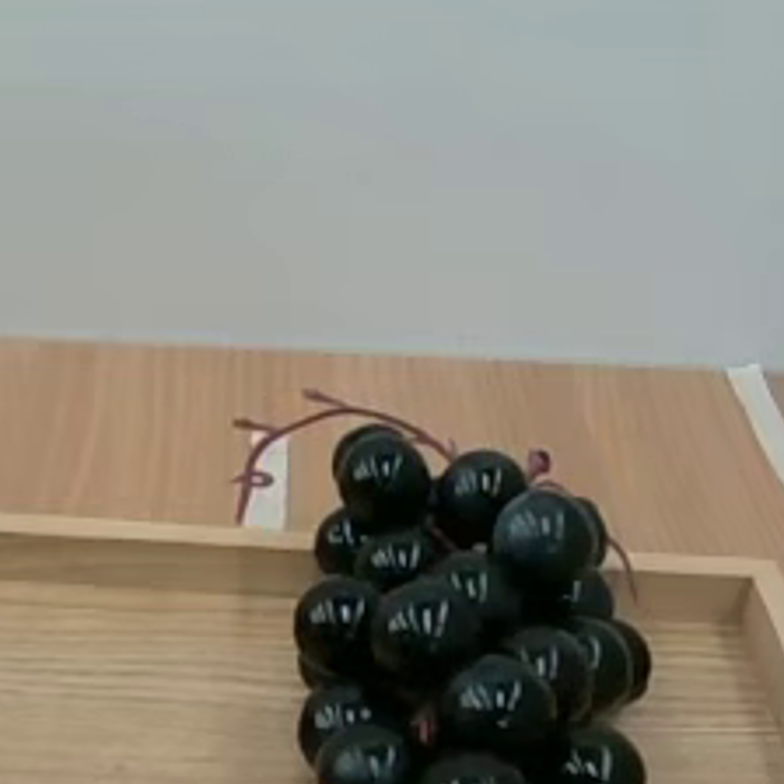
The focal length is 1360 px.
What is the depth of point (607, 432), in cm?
43.8
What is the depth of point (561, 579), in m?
0.276
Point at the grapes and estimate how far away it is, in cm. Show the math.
Position in the image: (467, 722)
Endpoints: (435, 705), (554, 705)
Span in pixels = 554 − 435 = 119 px
Real span ≈ 2.1 cm
Depth = focal length × real span / span in pixels = 1360 × 2.1 / 119 = 24.0 cm
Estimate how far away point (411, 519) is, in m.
0.307
